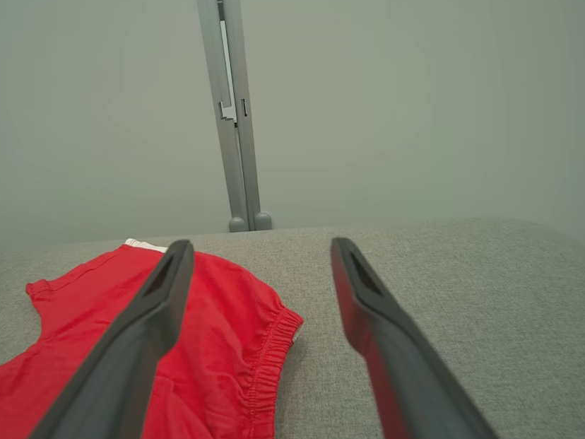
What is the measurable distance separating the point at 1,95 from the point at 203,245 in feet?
1.827

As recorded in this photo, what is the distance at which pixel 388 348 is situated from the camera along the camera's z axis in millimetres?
75

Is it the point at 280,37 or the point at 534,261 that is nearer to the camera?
the point at 534,261

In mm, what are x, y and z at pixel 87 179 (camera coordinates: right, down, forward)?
(-434, -86, 690)

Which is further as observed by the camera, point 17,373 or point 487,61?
point 487,61

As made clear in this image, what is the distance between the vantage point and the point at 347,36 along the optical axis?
0.600 m

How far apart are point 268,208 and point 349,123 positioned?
0.238 meters

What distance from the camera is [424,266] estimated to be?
0.372 m

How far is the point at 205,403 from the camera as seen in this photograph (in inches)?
8.06

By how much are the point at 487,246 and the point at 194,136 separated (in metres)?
0.520

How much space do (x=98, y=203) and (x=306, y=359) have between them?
645 mm

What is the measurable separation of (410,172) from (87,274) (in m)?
0.608

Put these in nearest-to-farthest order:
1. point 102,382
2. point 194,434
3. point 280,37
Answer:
point 102,382
point 194,434
point 280,37

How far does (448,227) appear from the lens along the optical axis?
45.4 cm

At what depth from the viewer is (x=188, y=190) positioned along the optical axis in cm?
72.2

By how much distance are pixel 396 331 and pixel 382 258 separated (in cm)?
31.7

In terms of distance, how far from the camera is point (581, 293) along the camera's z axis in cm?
33.6

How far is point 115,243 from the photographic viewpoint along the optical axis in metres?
0.448

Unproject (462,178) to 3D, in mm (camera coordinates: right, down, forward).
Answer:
(338, -82, 739)

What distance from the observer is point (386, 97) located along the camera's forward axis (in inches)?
25.68

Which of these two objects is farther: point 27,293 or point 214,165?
point 214,165

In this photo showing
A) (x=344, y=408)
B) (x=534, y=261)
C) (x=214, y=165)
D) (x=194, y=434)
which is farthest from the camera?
(x=214, y=165)

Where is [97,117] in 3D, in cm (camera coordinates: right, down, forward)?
(-37.9, -20.0, 63.5)
